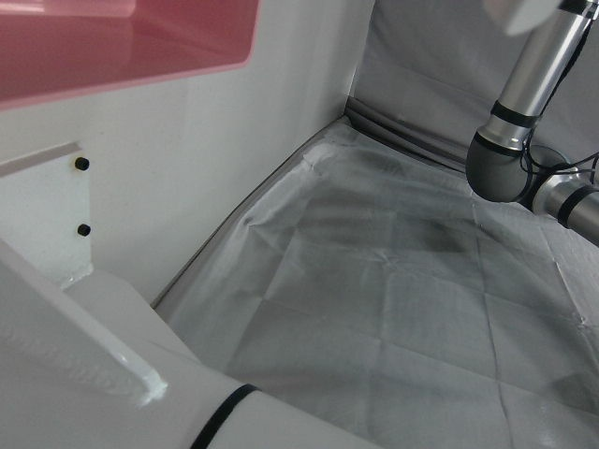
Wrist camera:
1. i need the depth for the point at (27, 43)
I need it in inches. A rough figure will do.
Approximately 9 in.
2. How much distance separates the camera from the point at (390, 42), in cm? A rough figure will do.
Close to 124 cm.
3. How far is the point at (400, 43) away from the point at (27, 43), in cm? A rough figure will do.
Best guess: 116 cm.
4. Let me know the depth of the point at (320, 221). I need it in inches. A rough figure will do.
It's about 32 in away.
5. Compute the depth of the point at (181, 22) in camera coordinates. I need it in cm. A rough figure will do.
The depth is 33 cm.
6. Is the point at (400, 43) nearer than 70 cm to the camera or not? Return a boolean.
False
